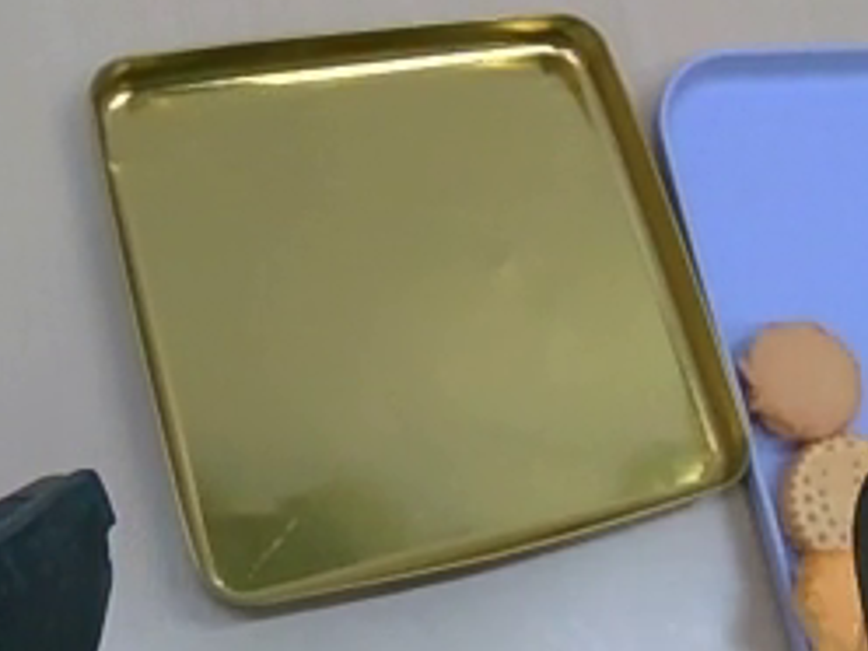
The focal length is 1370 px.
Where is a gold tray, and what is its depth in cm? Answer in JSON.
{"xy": [435, 355], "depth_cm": 42.3}
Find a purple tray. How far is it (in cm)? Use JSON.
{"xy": [841, 197], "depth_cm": 49.0}
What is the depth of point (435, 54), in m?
0.46
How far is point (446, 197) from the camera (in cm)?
44.4
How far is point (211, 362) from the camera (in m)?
0.40
